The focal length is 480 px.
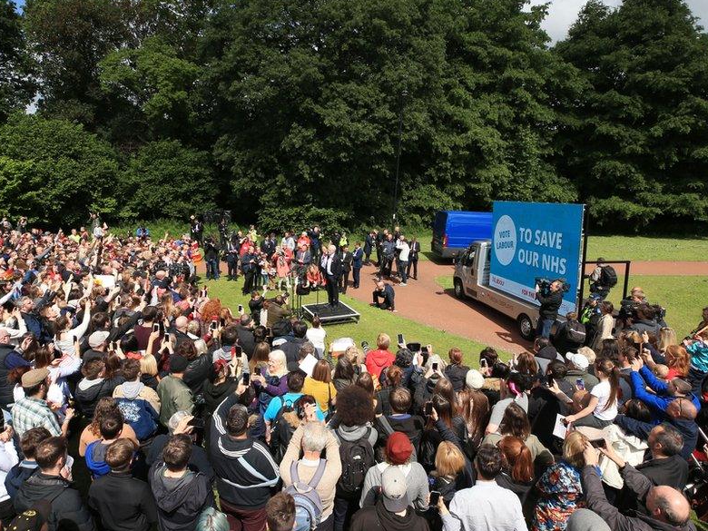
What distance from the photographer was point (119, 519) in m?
3.58

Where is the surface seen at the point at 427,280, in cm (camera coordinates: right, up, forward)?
(294, -59, 1943)

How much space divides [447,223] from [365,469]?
19381 mm

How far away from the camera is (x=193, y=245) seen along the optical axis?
1829cm

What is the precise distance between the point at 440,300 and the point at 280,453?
1207 centimetres

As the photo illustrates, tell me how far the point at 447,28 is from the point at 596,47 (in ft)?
44.5

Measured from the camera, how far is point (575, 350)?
877cm

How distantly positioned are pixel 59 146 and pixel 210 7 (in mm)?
16748

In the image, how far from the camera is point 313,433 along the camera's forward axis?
3.78 meters

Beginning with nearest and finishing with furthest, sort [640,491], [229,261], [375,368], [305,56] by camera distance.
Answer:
[640,491]
[375,368]
[229,261]
[305,56]

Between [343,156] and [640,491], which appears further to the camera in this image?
[343,156]

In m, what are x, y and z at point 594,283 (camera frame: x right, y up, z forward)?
(5.76, -0.44, 11.79)

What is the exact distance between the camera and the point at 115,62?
31929 millimetres

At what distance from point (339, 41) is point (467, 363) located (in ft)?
73.2

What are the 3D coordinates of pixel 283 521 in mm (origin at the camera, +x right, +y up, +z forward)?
(-436, -1581, 2905)

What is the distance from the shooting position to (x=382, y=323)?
43.8ft

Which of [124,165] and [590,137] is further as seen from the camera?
[590,137]

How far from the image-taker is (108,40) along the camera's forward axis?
34929 mm

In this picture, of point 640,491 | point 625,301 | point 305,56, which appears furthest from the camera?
point 305,56

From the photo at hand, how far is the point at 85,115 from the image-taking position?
3242 cm

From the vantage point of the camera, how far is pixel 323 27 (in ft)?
90.0

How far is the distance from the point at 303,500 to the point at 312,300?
12.1 metres

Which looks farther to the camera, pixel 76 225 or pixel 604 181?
pixel 604 181
